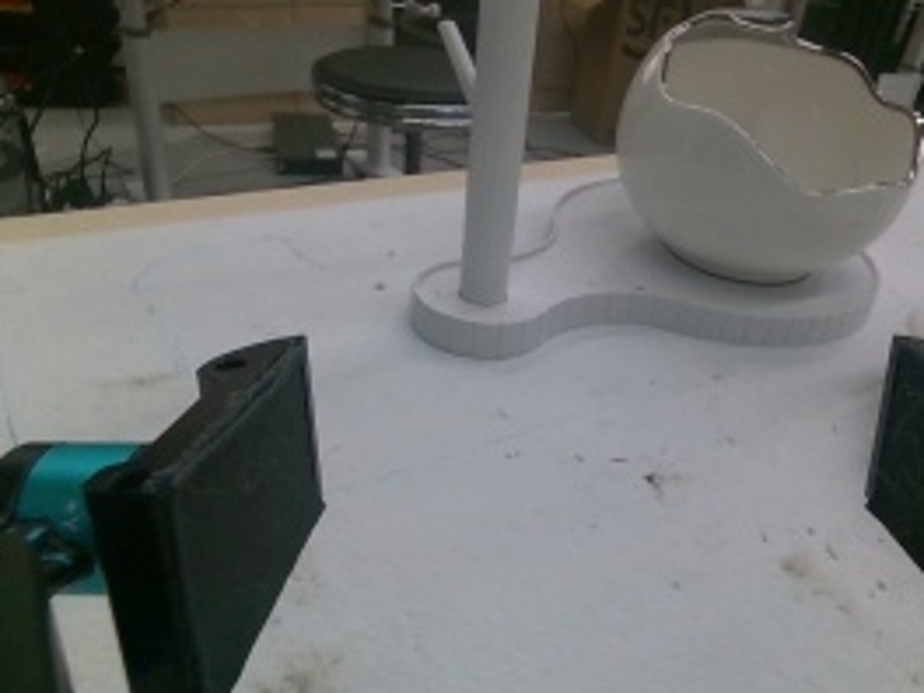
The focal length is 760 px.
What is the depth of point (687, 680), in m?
0.190
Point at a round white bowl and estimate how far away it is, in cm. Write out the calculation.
Pixel: (747, 197)
Edge pixels: (634, 78), (883, 227)
Apparent size = sqrt((883 - 634)^2 + (227 - 78)^2) = 290 px
True size ≈ 12.5 cm
Distance from the camera = focal length * true size / apparent size = 760 * 12.5 / 290 = 32.8 cm
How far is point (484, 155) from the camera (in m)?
0.281
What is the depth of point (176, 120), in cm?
235.3
